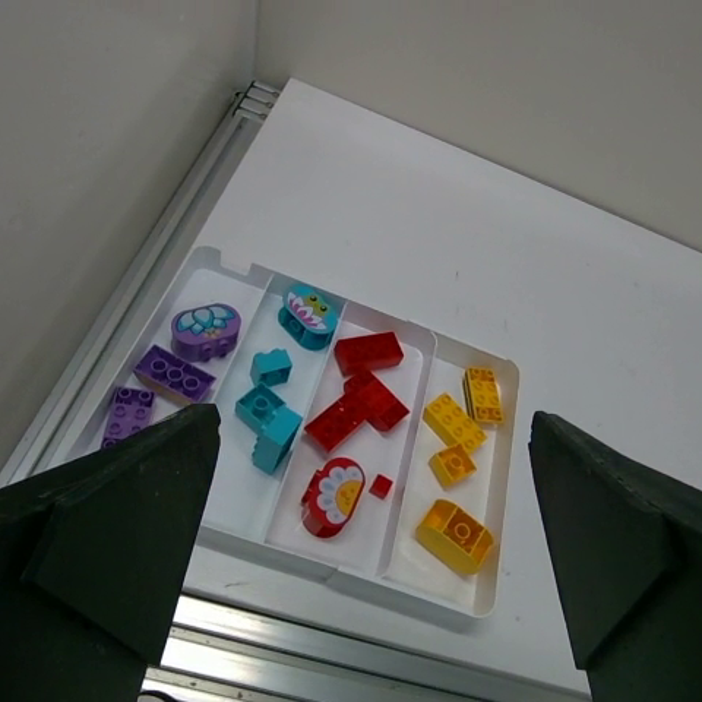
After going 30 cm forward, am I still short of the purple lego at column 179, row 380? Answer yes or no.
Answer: no
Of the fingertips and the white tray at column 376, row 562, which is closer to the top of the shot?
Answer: The fingertips are nearer the top of the shot than the white tray at column 376, row 562.
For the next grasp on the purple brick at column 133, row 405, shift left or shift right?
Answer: I'd say left.
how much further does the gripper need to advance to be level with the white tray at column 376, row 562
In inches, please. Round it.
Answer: 4 in.
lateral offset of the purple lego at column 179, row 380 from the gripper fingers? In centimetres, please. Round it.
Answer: Maybe 18 cm to the left.
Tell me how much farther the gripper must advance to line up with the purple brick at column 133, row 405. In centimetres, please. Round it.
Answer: Roughly 19 cm ahead of the tips.
